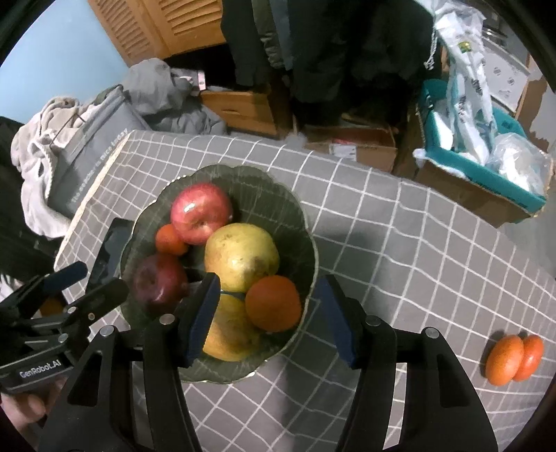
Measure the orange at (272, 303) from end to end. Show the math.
Actual span ~ 4.2 cm
Endpoints: (245, 309), (300, 298)
Apparent span = sqrt((300 - 245)**2 + (309 - 298)**2) = 56 px
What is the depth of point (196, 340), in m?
0.072
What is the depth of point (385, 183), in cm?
21.7
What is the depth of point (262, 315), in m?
0.150
